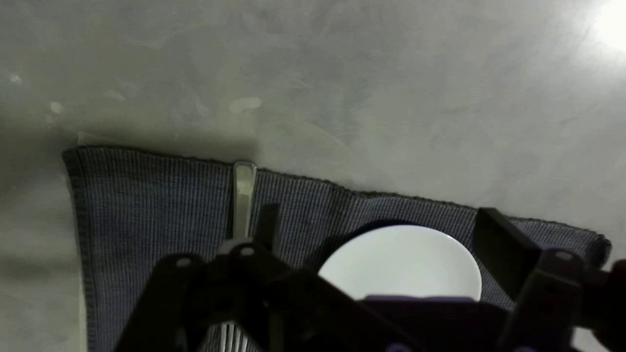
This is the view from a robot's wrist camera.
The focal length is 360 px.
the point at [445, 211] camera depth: 28 cm
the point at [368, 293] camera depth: 31 cm
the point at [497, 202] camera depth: 28 cm
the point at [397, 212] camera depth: 28 cm
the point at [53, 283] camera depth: 31 cm
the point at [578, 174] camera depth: 27 cm
